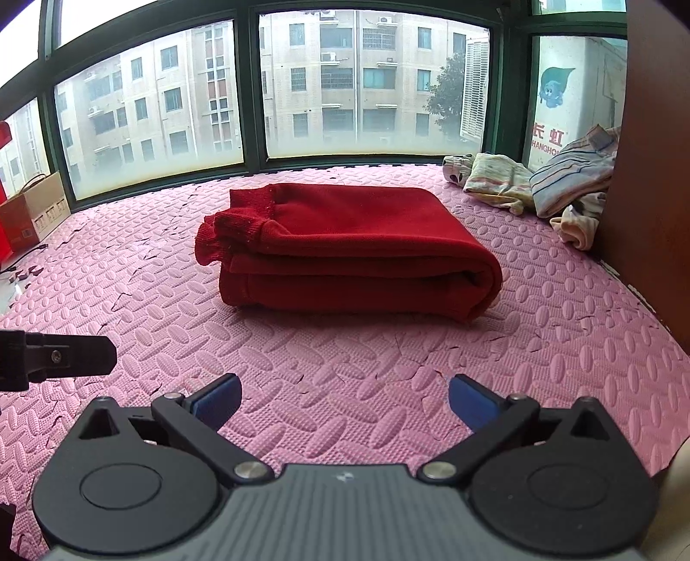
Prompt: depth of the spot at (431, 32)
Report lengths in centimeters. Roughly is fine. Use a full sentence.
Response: From the viewpoint of this photo, the spot at (431, 32) is 54 centimeters away.

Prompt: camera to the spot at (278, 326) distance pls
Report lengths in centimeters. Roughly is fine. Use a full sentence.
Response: The distance from the camera to the spot at (278, 326) is 26 centimeters.

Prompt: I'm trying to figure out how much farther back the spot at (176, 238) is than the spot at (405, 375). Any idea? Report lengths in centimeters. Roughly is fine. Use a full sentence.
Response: The depth offset of the spot at (176, 238) relative to the spot at (405, 375) is 20 centimeters.

